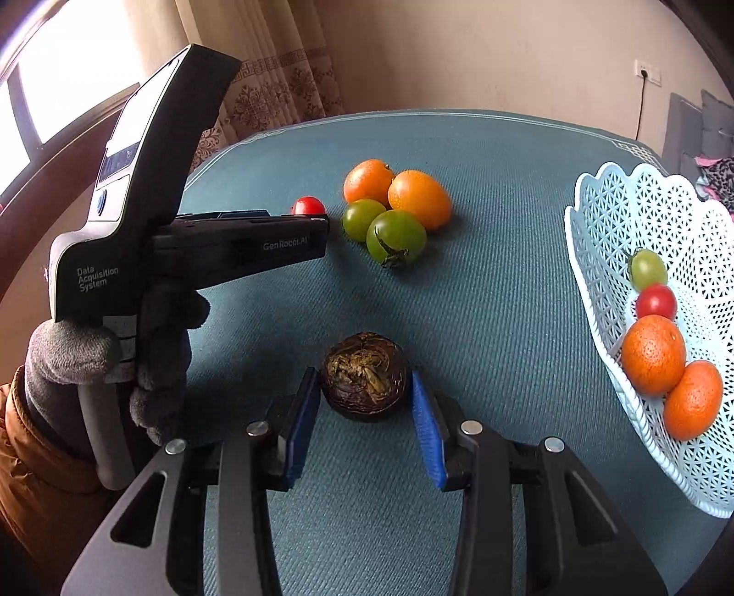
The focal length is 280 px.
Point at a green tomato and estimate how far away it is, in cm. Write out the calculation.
Location: (396, 236)
Edge pixels: (376, 261), (413, 216)
Apparent size = √((413 - 376)² + (261 - 216)²) = 58 px
Real size ≈ 3.3 cm
Distance = focal length · real size / apparent size = 280 · 3.3 / 58 = 15.9 cm
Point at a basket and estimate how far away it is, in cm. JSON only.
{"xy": [600, 247], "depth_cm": 11.6}
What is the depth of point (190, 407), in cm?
14.0
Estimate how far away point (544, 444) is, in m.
0.062
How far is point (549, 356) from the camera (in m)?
0.115
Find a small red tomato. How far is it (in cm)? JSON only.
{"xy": [307, 206], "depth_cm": 19.4}
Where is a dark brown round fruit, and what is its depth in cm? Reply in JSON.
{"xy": [365, 373], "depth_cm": 10.6}
